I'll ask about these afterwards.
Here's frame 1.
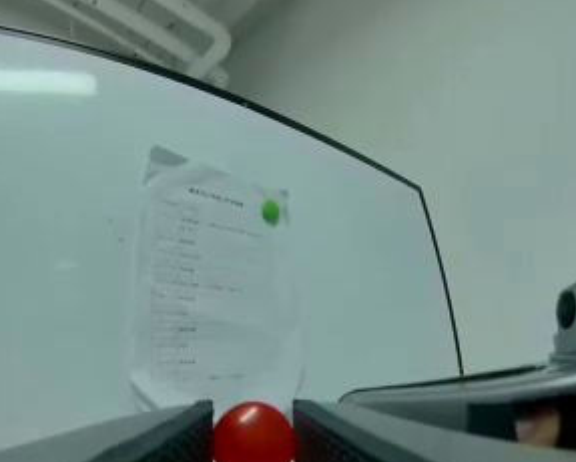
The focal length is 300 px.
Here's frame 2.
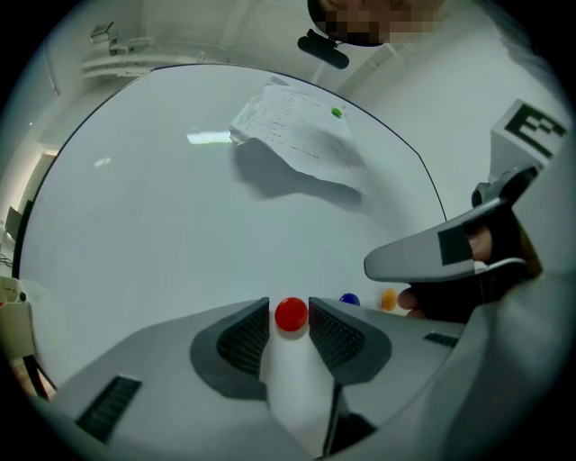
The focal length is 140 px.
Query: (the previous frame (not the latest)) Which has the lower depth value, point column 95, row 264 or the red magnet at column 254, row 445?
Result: The red magnet at column 254, row 445
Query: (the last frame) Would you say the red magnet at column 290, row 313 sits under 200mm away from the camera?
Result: Yes
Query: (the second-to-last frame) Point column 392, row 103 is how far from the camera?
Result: 1155mm
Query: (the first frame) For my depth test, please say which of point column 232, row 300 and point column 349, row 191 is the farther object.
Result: Point column 349, row 191
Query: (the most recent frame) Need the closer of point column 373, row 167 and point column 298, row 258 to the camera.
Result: Point column 298, row 258
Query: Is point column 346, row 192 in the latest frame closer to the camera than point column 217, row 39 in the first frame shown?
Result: Yes
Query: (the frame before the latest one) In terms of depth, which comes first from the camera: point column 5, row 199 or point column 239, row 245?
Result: Point column 5, row 199
